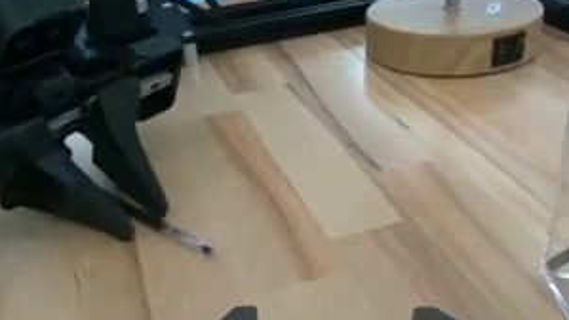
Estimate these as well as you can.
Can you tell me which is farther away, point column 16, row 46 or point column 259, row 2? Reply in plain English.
Of point column 16, row 46 and point column 259, row 2, the one farther from the camera is point column 259, row 2.
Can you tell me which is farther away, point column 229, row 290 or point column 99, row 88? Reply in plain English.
Of point column 229, row 290 and point column 99, row 88, the one farther from the camera is point column 99, row 88.
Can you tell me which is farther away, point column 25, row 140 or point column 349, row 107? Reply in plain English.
Of point column 25, row 140 and point column 349, row 107, the one farther from the camera is point column 349, row 107.
